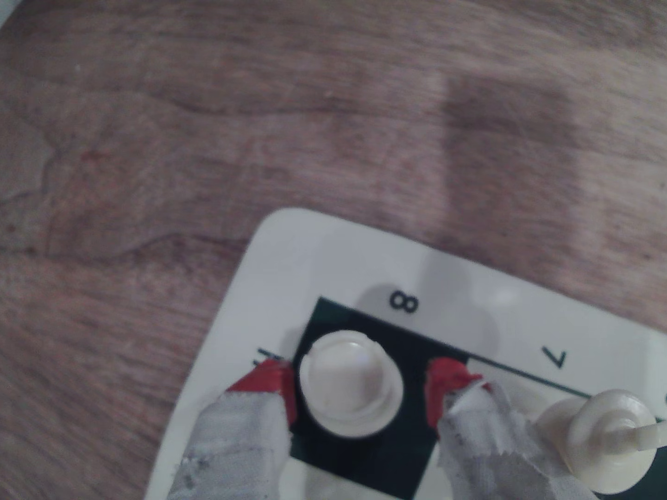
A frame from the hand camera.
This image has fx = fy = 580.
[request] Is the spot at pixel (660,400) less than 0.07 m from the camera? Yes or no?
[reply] No
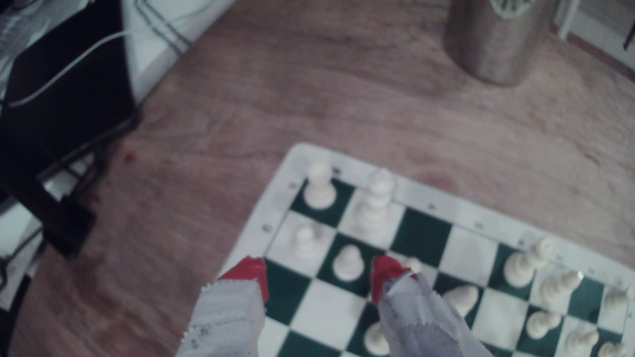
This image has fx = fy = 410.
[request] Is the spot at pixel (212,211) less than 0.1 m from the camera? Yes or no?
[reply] No
